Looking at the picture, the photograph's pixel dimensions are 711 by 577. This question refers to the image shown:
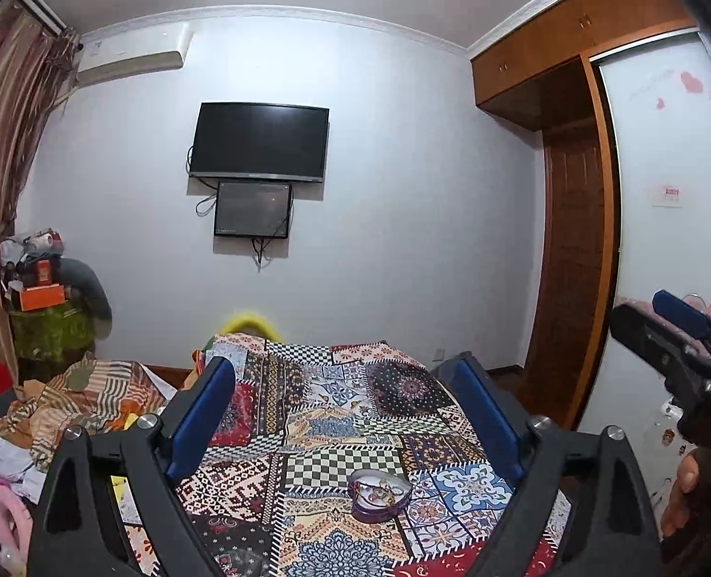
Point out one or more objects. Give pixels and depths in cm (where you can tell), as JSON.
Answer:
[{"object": "quilt", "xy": [344, 403]}, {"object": "box", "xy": [380, 495], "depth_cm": 37.2}]

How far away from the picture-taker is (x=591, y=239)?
1.487 m

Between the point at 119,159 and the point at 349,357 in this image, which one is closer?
the point at 349,357

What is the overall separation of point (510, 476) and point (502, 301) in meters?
2.222

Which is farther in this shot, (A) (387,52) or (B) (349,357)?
(A) (387,52)

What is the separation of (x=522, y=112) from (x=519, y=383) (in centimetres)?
203.8

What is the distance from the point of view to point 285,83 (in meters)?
1.387

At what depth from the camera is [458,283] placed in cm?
189.0

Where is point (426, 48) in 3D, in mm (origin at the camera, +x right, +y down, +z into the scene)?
(525, -1685, 1544)

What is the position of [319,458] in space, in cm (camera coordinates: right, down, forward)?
(-6.1, 30.0, 46.0)

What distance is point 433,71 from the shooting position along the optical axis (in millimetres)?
1588

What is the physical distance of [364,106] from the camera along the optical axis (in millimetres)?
1533

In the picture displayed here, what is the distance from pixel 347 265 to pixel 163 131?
1.360 m

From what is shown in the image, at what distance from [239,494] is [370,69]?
2059mm

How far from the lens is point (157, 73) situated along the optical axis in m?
1.142

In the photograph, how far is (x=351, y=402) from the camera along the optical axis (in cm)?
81.1

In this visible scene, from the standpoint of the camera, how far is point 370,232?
1.675m
